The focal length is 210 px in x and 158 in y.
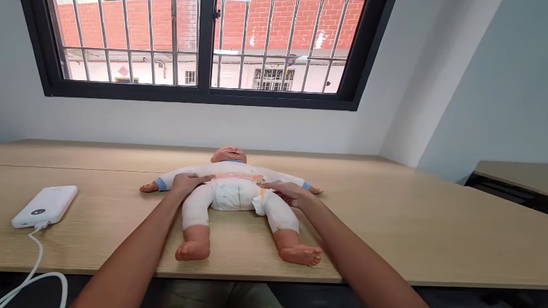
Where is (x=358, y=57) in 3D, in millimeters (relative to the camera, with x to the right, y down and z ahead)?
(350, -555, 1006)

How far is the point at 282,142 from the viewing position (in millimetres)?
1627

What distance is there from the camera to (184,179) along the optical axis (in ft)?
1.469

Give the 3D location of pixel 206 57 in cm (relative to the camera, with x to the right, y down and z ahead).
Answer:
(-28.2, -54.4, 82.7)

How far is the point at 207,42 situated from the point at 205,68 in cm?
13.1

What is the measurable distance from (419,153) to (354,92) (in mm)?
440

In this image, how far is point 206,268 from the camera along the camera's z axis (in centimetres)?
30.3

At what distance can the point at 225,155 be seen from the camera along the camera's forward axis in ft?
2.019

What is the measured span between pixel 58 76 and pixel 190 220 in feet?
3.449

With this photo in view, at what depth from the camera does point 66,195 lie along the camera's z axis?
372 millimetres

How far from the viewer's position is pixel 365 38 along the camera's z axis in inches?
38.39

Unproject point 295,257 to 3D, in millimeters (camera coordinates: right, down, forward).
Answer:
(29, 212, 348)

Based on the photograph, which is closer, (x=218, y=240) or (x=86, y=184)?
(x=218, y=240)

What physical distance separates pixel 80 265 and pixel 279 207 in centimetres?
35.2

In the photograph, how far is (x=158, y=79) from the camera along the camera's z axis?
13.591 ft

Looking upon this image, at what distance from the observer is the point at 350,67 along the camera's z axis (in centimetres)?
102.7

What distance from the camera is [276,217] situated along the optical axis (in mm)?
406

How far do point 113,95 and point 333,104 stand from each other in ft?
3.319

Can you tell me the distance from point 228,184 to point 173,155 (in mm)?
392
